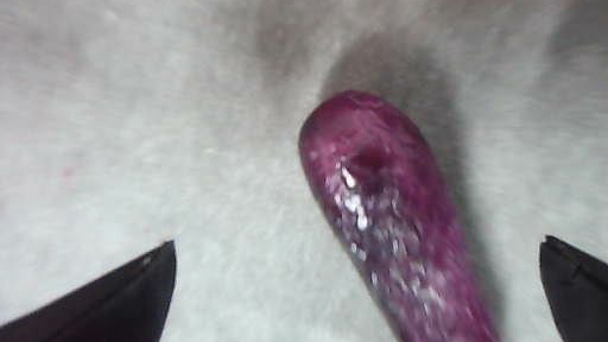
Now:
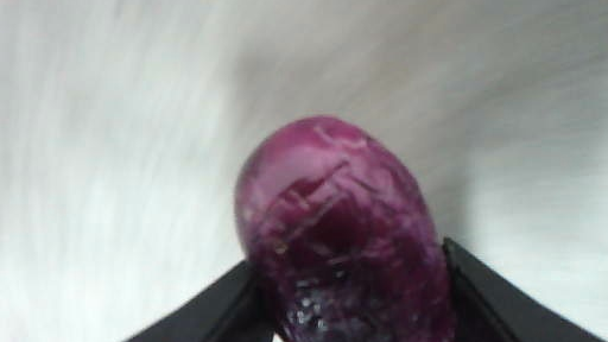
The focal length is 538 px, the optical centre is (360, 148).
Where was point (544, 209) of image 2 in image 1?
[539, 153]
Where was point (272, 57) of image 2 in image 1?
out of view
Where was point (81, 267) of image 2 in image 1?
[142, 115]
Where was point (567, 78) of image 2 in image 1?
[585, 49]
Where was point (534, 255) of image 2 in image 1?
[521, 189]
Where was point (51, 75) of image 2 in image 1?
out of view
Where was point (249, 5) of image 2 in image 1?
out of view
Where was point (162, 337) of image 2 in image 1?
on the gripper
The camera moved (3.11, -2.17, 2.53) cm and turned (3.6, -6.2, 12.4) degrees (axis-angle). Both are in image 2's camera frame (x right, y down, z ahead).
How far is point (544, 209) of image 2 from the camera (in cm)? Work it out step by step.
In image 1: (539, 153)
Lens distortion: small
Corrected for the turn = (539, 153) rotated by (-3.6, 6.2, -12.4) degrees = (606, 141)
Shift in y = 141 - 209 = -68 px
Pixels from centre = 141 - 148 = -7 px
Depth = (focal length * move down - pixels from centre * move ahead) / shift = (538 * (-2.17) - (-7) * 2.53) / (-68) = (-1167.46 - (-17.71)) / (-68) = -1149.75 / (-68) = 16.9 cm
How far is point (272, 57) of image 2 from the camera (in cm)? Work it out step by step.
In image 1: out of view, so can't triangulate
Estimated depth ≈ 15.5 cm
